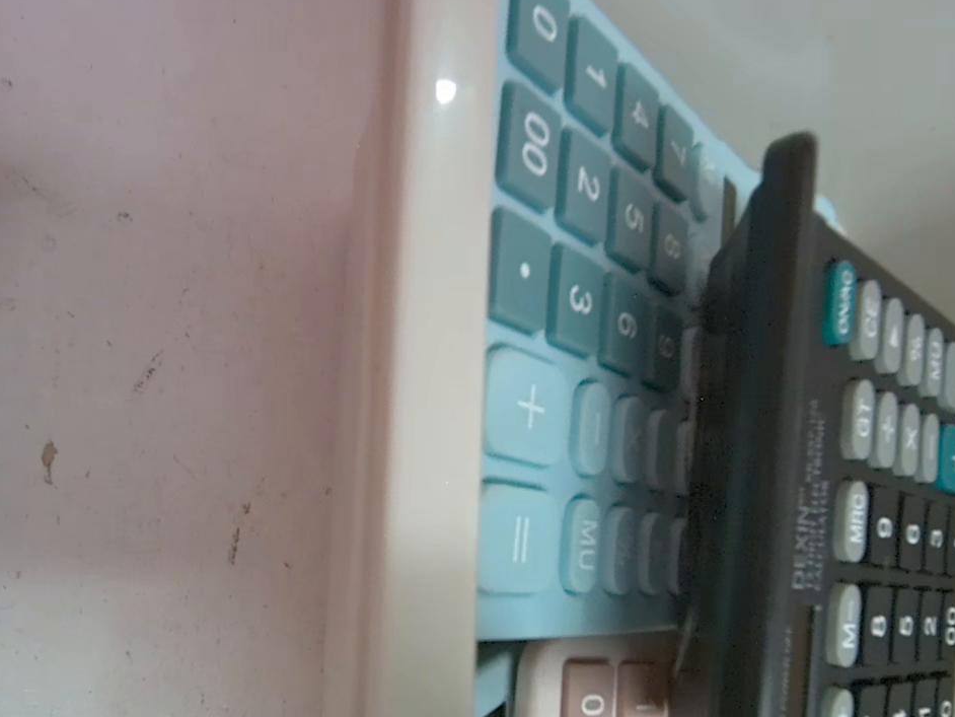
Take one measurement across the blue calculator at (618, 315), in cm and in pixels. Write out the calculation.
True span ≈ 11.4 cm
Edges: (606, 633), (630, 42)
Span in the image = √((630 − 606)² + (633 − 42)²) = 591 px
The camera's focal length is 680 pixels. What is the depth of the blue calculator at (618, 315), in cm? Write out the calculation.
Depth = focal length × true span / span in the image = 680 × 11.4 / 591 = 13.1 cm
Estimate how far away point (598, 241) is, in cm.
13.4
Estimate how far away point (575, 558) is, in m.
0.126
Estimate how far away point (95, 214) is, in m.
0.200
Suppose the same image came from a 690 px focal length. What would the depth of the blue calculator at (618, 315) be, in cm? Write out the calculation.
Depth = focal length × true span / span in the image = 690 × 11.4 / 591 = 13.3 cm
